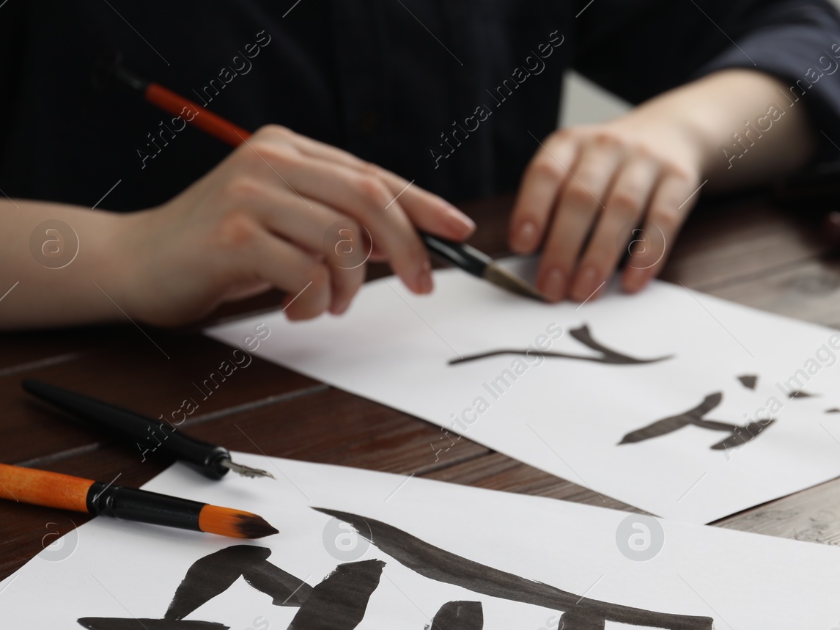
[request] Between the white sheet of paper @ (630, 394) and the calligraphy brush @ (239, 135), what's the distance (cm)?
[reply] 22
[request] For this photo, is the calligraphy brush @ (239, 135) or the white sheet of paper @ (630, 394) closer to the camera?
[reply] white sheet of paper
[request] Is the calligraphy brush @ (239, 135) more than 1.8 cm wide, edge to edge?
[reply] No.
